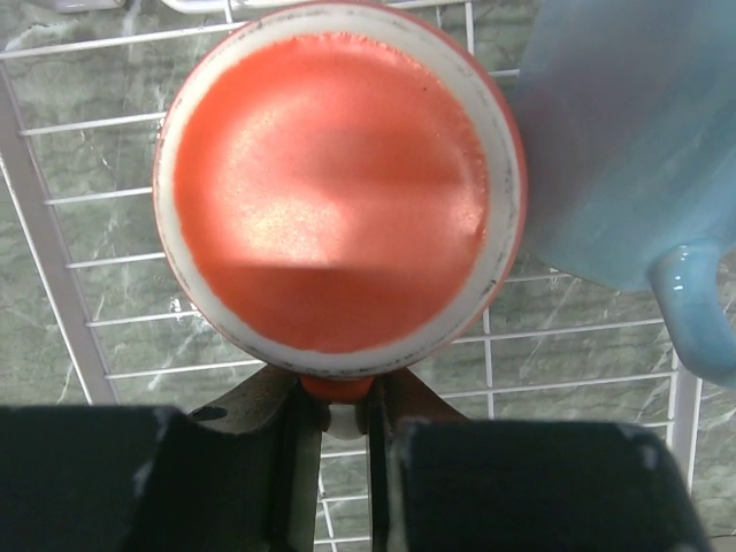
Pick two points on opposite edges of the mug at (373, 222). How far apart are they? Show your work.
Actual span ≈ 6.9 cm
Opposite edges: (207, 56), (471, 320)
Apparent span = √((471 − 207)² + (320 − 56)²) = 373 px
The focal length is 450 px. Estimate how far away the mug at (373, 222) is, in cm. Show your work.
Distance = focal length × actual span / apparent span = 450 × 6.9 / 373 = 8.3 cm
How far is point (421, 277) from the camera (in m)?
0.084
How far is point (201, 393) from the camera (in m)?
0.253
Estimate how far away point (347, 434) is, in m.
0.120
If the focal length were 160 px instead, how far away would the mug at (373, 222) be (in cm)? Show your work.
Distance = focal length × actual span / apparent span = 160 × 6.9 / 373 = 3.0 cm
